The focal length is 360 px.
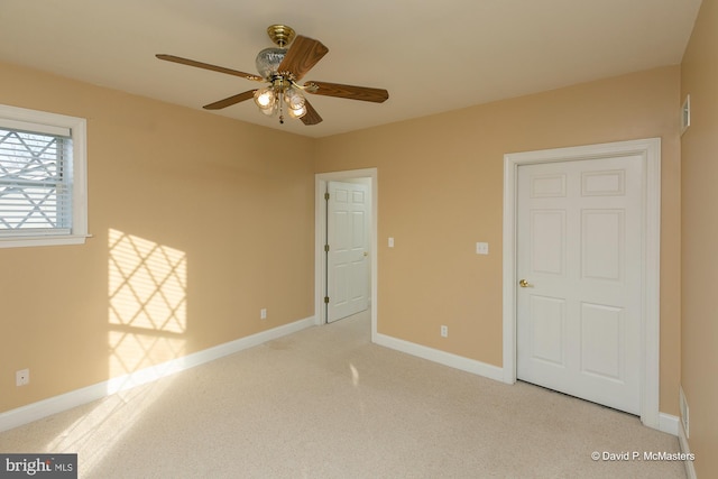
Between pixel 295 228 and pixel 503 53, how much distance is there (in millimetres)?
3044

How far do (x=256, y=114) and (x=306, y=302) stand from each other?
2.39 meters

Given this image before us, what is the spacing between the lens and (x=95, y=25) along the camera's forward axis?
2002 millimetres

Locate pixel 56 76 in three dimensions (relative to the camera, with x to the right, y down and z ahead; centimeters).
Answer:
(-222, -119, 266)

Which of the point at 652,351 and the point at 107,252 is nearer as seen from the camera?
the point at 652,351

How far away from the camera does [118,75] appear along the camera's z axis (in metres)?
2.69

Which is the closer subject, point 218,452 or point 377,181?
point 218,452

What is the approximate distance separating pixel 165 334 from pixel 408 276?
2462 mm

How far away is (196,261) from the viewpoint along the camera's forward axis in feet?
11.8

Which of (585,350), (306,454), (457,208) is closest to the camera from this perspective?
(306,454)

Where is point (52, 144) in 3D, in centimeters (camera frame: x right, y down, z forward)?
(-232, -72, 275)

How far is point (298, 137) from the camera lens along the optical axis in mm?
4570

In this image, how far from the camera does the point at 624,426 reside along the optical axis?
256 centimetres

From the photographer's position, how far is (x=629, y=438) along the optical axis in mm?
2428

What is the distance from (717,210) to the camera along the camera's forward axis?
4.96 ft

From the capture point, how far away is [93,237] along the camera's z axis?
2.89m

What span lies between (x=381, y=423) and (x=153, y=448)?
59.1 inches

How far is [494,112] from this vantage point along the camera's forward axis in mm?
3258

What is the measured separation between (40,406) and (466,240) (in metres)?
3.65

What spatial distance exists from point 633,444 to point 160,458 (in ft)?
9.81

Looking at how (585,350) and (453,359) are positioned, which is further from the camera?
(453,359)

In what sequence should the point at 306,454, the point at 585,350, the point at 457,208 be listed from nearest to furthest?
the point at 306,454 < the point at 585,350 < the point at 457,208

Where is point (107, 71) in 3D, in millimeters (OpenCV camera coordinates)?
(-1808, -1208, 2607)
